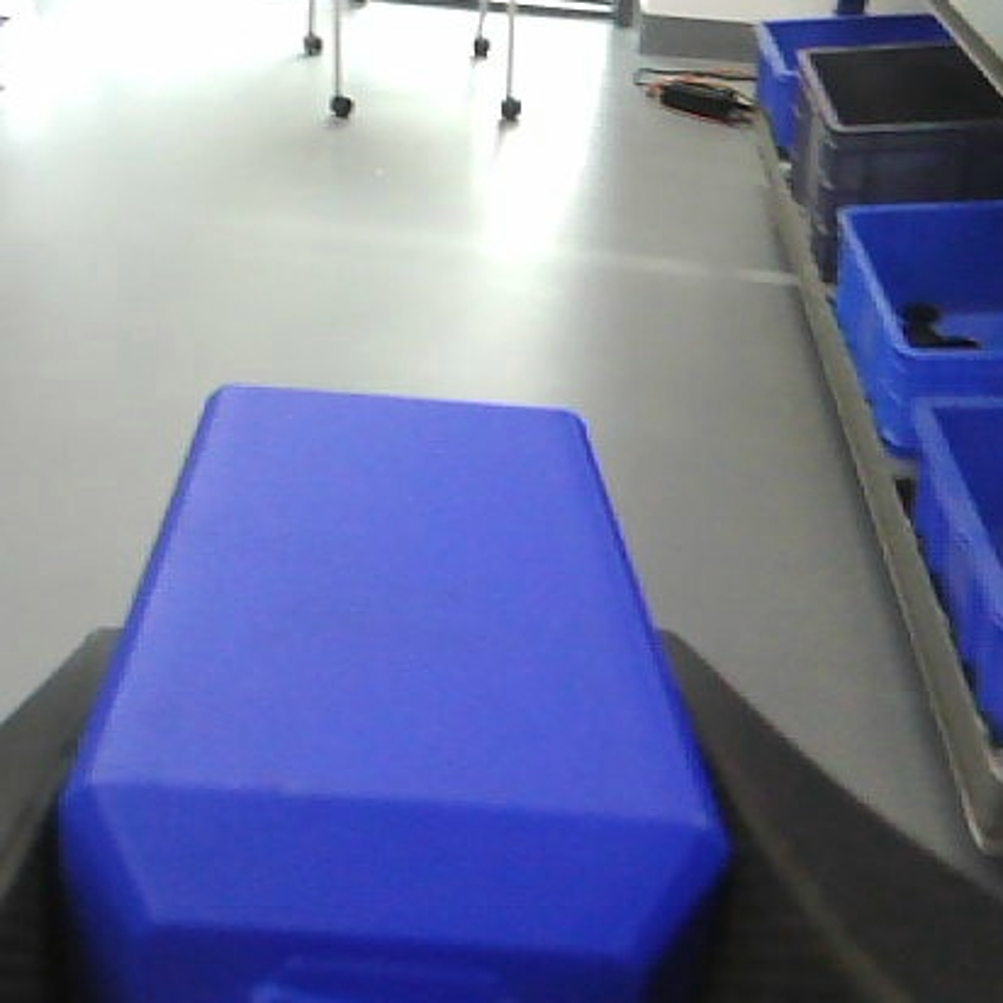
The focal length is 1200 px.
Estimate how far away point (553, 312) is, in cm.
223.6
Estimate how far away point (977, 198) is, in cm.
182.9
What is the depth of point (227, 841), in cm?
8.3
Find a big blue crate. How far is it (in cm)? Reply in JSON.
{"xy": [385, 797], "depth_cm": 8.5}
